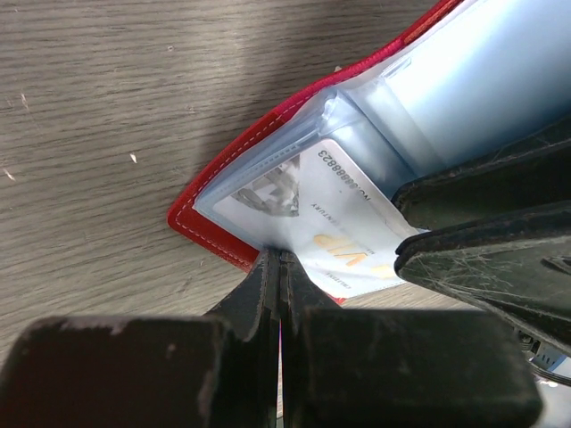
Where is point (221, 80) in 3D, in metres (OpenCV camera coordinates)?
(-0.022, -0.045, 0.117)

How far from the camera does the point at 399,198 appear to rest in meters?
0.112

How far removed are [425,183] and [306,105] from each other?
0.043 meters

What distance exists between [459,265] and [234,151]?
7.9 centimetres

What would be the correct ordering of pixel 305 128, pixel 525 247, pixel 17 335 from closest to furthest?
1. pixel 525 247
2. pixel 305 128
3. pixel 17 335

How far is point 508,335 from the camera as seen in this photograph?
3.3 centimetres

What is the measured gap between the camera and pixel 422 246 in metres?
0.093

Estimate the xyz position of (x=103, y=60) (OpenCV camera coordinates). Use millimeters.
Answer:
(-53, -45, 101)

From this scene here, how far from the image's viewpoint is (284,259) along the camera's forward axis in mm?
127

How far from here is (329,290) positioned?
0.541 feet

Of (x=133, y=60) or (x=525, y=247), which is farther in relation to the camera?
(x=133, y=60)

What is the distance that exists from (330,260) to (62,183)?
100 mm

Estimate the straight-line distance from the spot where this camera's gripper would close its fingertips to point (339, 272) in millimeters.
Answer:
27

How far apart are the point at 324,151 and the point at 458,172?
1.58 inches

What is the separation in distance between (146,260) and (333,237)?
0.071m

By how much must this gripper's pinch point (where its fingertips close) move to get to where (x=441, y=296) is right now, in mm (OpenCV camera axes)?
(106, 35, 83)

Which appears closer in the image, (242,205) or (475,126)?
(475,126)

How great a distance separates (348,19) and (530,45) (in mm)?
62

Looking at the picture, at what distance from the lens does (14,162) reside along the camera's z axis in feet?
0.333

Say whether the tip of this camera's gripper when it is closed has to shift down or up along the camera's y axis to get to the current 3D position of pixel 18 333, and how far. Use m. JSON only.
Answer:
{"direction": "down", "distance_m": 0.023}

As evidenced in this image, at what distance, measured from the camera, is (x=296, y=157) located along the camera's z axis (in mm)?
106

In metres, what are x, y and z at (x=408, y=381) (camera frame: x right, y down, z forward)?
(0.011, 0.014, 0.030)

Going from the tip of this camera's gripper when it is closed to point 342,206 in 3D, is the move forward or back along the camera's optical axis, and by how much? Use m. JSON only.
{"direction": "back", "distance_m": 0.031}

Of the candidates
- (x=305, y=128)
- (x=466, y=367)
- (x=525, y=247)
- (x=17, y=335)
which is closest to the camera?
(x=466, y=367)

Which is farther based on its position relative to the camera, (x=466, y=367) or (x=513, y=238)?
(x=513, y=238)

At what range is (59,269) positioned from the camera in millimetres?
120

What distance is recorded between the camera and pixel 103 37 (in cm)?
9.8
